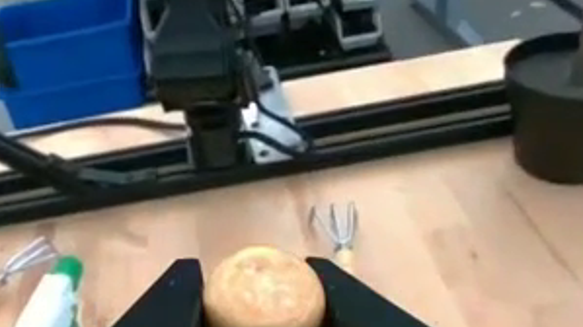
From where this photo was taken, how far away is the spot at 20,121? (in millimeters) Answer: 2221 millimeters.
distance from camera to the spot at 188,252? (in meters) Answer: Around 0.56 meters.
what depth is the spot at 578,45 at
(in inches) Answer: 24 inches, roughly.
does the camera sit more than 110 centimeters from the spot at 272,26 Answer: Yes
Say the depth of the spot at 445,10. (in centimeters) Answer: Approximately 271 centimeters.
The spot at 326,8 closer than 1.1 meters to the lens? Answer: No
